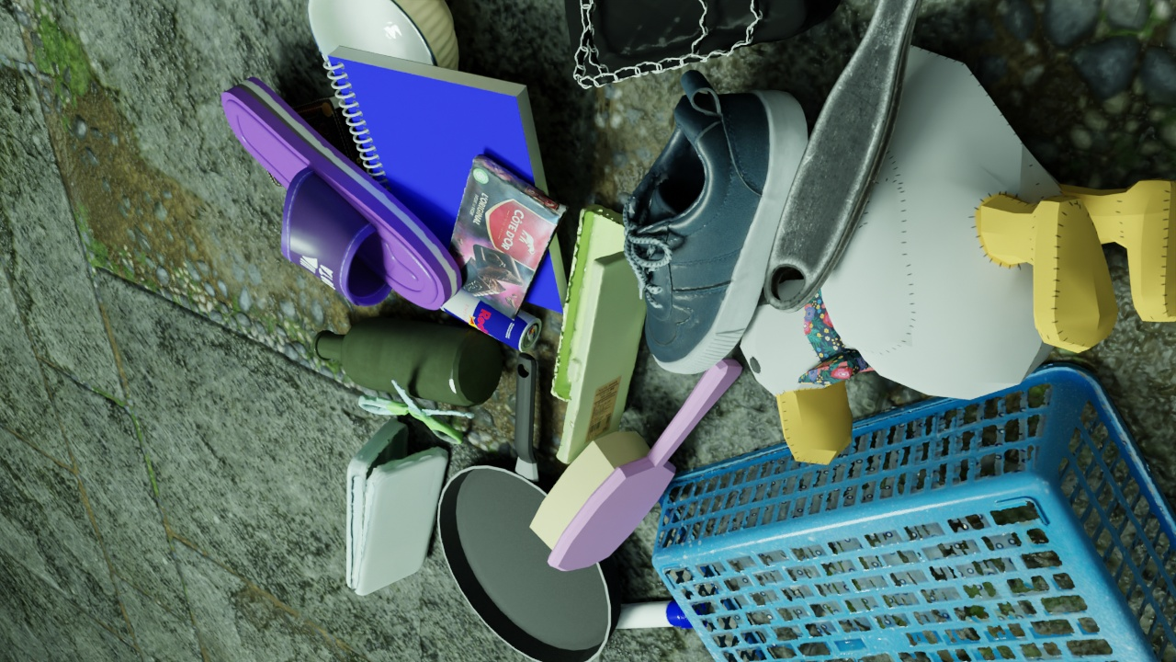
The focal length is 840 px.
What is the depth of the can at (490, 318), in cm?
73.8
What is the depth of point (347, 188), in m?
0.663
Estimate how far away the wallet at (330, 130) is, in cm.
77.1
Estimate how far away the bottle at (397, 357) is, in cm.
80.1
